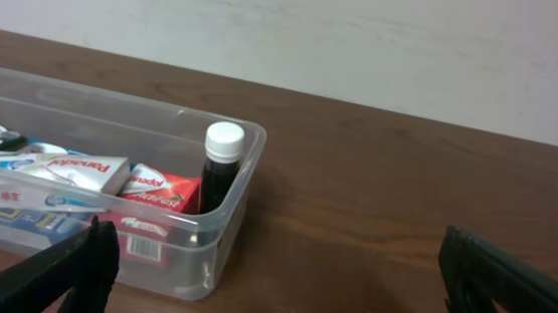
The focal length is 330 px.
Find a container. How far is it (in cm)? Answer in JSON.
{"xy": [99, 121], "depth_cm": 34.0}
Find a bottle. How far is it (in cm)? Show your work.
Location: (224, 136)
Edge pixels: (204, 166), (238, 170)
Apparent size = √((238 − 204)² + (170 − 166)²) = 34 px
Physical size ≈ 2.8 cm
Distance from the camera = focal length × physical size ÷ apparent size = 330 × 2.8 ÷ 34 = 27.2 cm
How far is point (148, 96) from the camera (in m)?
0.542
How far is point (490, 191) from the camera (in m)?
0.428
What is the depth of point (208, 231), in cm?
20.9
